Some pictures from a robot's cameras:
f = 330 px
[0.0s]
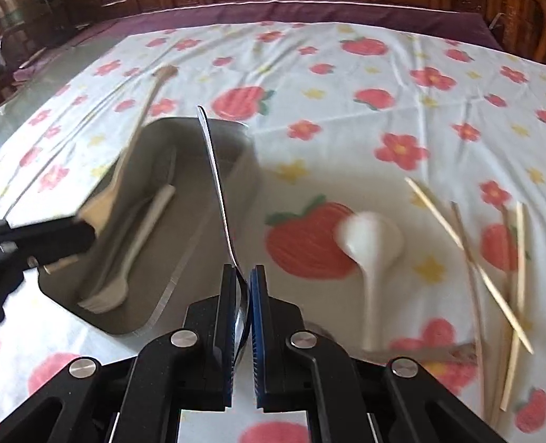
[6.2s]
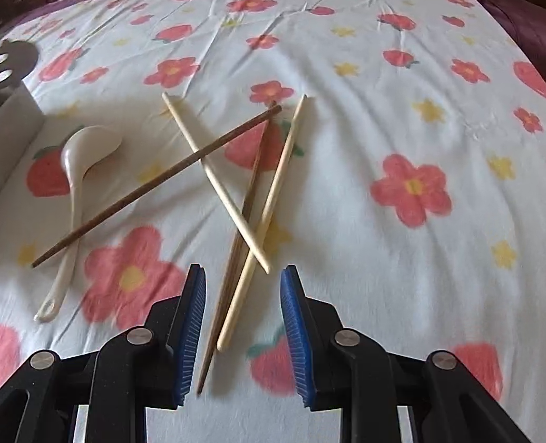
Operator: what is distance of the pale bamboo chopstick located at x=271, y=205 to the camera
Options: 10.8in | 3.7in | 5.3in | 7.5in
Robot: 7.5in
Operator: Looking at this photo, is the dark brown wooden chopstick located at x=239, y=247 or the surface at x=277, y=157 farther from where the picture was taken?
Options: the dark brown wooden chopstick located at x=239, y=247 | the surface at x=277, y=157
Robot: the surface at x=277, y=157
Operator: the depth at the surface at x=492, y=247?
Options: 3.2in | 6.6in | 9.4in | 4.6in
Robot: 6.6in
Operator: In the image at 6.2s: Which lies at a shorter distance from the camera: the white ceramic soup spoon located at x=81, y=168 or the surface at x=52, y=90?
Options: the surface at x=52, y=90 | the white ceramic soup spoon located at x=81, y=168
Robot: the white ceramic soup spoon located at x=81, y=168
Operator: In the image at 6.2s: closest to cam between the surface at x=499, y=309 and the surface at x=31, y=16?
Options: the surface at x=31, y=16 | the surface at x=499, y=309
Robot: the surface at x=499, y=309
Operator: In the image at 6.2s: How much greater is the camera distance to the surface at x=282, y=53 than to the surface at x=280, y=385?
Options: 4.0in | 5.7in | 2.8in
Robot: 5.7in
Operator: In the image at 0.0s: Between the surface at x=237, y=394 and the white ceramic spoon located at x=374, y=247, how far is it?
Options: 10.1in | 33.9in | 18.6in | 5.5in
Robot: 5.5in
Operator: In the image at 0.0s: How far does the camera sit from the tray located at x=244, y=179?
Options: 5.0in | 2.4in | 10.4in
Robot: 10.4in
